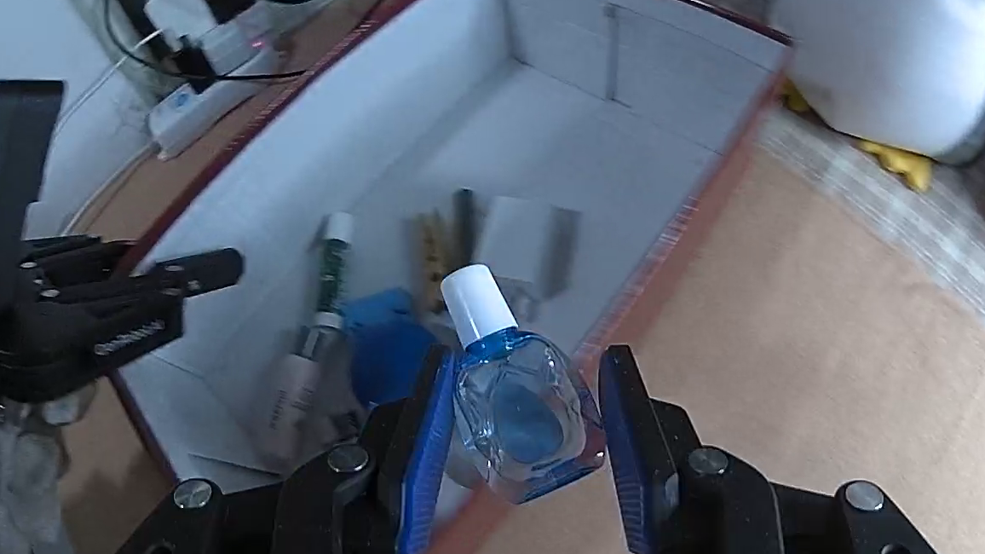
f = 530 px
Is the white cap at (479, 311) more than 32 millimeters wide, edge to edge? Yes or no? no
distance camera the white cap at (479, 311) 122 millimeters
